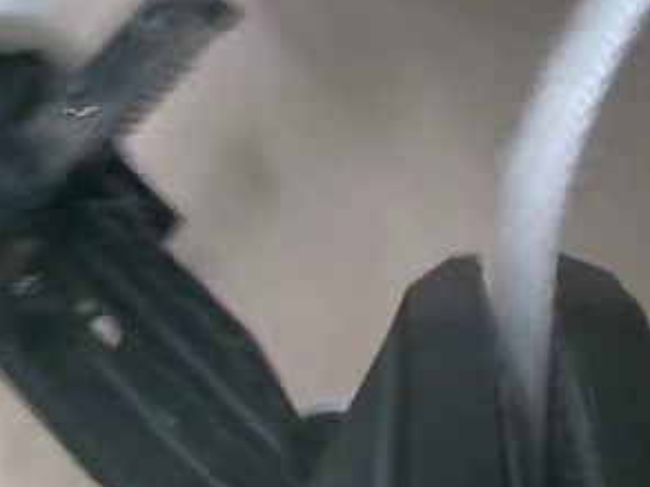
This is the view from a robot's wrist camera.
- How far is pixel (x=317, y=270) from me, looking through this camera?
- 20.4 cm.
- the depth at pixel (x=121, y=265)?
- 15.8 cm.
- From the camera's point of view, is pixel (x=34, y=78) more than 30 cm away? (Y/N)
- N.
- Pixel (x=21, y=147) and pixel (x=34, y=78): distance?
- 1.7 cm.
